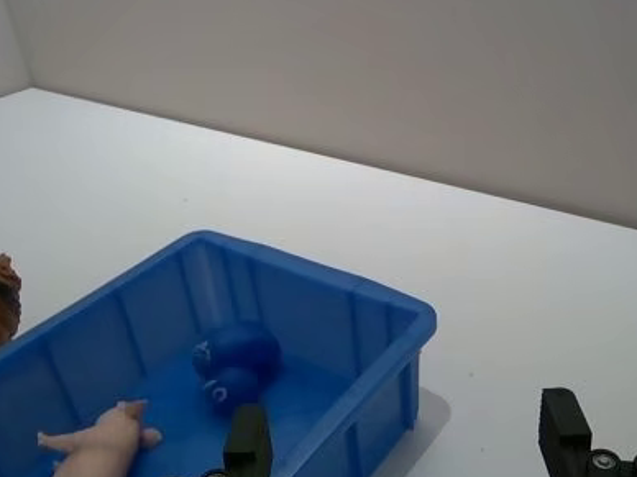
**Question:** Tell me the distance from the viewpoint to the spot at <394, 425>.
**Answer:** I'd say 338 millimetres.

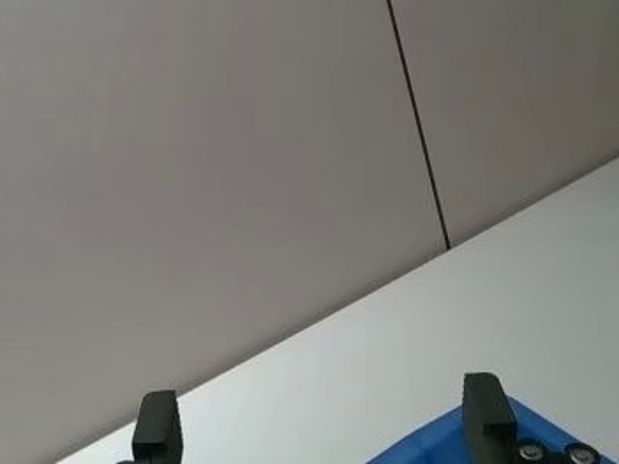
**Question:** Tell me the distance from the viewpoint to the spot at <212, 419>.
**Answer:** I'd say 514 millimetres.

